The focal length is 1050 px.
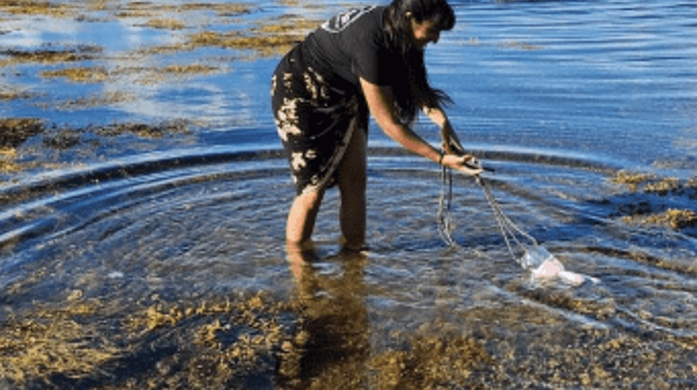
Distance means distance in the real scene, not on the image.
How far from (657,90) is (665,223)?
5.43 meters

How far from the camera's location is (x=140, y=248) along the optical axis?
23.8 ft

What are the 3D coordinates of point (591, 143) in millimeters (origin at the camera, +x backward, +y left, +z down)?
(-9854, -2314, -484)

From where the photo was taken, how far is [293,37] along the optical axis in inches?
685

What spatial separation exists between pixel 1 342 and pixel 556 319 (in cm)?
302

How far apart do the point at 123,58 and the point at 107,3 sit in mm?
9131

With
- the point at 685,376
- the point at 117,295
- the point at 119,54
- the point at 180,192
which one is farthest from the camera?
the point at 119,54

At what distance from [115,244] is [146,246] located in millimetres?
212

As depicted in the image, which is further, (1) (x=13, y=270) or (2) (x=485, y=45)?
(2) (x=485, y=45)

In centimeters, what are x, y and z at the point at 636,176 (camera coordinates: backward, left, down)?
(-874, -244, -15)

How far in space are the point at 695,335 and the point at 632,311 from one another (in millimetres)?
462

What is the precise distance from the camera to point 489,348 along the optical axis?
5.64 metres

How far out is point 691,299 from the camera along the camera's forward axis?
6178 millimetres

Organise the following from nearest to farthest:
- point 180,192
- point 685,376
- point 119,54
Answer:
point 685,376, point 180,192, point 119,54

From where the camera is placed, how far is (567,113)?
36.8 ft

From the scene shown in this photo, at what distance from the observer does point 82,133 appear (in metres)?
10.3

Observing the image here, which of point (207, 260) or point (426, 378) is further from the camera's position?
point (207, 260)

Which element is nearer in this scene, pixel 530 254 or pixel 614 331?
pixel 614 331

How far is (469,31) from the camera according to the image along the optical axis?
1931 centimetres

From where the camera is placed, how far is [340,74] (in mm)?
6123

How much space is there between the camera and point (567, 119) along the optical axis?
1091 centimetres

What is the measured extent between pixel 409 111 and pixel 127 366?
2.06 meters

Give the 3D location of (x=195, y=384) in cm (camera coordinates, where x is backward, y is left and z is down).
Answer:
(-528, 74, 93)
